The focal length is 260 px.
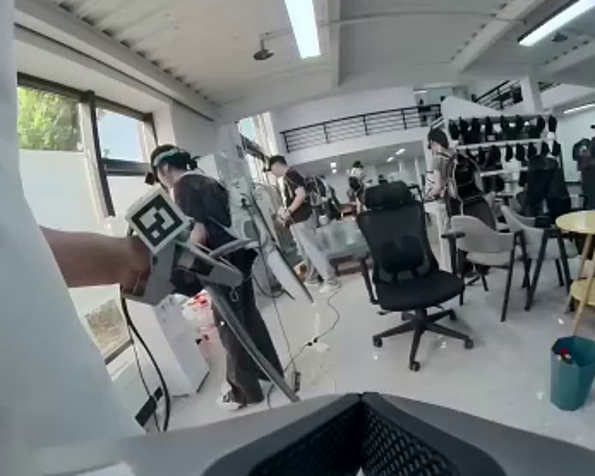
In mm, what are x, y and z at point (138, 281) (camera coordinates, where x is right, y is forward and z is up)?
(-243, 380, -60)

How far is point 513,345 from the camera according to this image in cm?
111.7

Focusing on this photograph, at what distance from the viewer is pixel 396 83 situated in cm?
351.8

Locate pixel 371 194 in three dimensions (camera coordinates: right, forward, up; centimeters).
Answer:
(51.8, 181.5, 32.4)

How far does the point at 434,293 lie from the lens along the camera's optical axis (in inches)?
49.18

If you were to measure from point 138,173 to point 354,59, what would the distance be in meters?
2.999

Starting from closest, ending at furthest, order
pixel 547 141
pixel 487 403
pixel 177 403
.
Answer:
pixel 487 403 → pixel 177 403 → pixel 547 141

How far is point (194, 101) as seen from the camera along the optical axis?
3.355 m

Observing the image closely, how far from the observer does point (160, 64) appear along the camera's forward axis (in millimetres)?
2520

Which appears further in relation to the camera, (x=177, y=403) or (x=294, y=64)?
(x=294, y=64)

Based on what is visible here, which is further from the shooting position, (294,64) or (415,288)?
(294,64)

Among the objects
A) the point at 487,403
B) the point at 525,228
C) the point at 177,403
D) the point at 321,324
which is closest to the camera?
the point at 487,403

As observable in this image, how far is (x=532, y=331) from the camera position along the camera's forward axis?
3.724 feet

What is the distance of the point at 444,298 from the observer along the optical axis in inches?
47.34

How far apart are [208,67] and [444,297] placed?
11.313 ft

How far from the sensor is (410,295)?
1.348 m

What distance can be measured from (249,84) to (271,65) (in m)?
0.532

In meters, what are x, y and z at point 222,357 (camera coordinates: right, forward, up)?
(-0.702, 2.190, -1.025)

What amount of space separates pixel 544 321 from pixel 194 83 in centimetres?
436.7

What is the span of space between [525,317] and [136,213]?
2081mm

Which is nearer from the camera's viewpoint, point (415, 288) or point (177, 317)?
point (415, 288)

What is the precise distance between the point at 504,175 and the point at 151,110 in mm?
4673

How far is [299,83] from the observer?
12.277 ft
